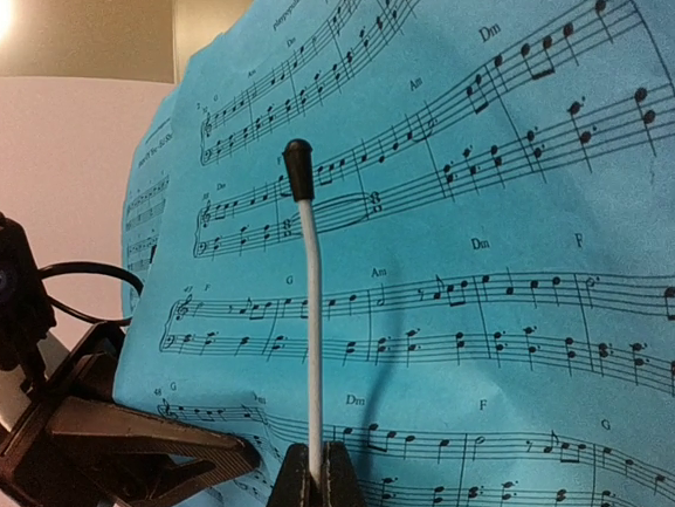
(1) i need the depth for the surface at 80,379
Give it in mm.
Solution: 134 millimetres
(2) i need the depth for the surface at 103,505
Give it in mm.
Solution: 136 millimetres
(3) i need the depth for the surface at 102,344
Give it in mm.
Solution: 169 millimetres
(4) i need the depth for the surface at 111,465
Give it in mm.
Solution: 129 millimetres
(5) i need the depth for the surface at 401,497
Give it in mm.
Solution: 88 millimetres
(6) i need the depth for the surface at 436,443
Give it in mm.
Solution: 86 millimetres
